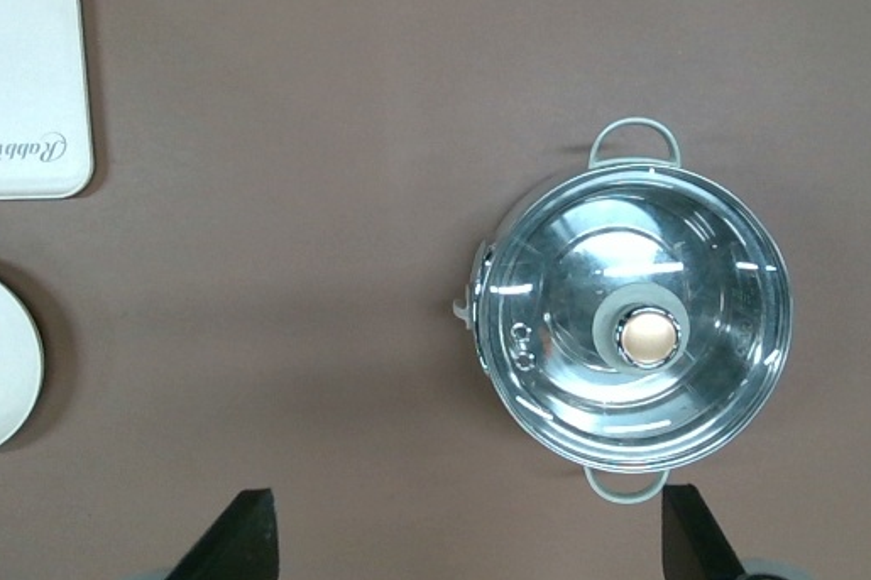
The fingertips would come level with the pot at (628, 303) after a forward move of three hundred six millimetres.
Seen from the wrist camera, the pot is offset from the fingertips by ninety-six millimetres right.
